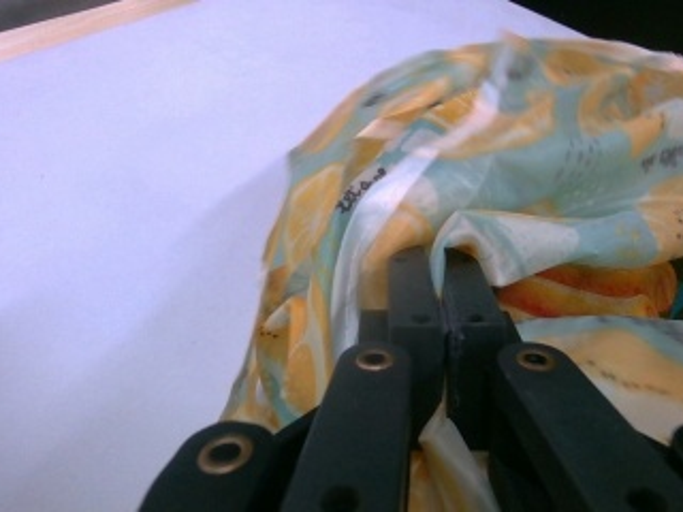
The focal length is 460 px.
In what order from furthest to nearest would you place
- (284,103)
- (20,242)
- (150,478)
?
(284,103), (20,242), (150,478)

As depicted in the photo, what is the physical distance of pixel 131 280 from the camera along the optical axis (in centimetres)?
20.7

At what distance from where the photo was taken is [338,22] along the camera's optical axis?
0.36 metres

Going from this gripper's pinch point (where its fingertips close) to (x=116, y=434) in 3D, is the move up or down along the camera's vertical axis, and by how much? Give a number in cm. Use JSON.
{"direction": "down", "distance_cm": 5.5}

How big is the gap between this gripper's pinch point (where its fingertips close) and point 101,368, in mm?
135

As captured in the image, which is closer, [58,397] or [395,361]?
[395,361]

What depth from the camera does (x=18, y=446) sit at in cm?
16.4

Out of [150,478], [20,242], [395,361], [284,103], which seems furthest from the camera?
[284,103]

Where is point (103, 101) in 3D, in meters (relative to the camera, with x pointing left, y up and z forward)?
(0.134, 0.088, 0.276)

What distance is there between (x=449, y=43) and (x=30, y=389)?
34.1cm

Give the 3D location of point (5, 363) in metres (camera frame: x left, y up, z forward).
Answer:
(0.123, -0.040, 0.181)

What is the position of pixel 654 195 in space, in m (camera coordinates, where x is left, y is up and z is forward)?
(-0.095, 0.019, 0.132)

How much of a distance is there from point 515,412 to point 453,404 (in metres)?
0.02

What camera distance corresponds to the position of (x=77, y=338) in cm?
18.9

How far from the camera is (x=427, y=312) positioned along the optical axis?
8.2 centimetres

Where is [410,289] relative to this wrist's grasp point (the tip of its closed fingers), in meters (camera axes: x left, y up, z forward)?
(0.007, 0.001, -0.023)

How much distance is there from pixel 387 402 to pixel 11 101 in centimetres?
29.6

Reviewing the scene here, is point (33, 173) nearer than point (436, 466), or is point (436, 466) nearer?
point (436, 466)

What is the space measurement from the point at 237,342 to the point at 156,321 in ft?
0.11

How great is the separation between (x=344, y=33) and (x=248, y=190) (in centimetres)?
17.9

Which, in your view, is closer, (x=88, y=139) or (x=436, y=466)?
(x=436, y=466)

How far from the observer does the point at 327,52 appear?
33.1 centimetres

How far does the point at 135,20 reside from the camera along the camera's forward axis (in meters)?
0.33

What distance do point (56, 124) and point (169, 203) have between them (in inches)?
3.35

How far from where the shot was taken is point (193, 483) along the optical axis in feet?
0.17

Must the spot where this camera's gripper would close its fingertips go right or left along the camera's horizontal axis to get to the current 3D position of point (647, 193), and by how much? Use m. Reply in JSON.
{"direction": "right", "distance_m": 0.073}

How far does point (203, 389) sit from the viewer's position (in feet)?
0.59
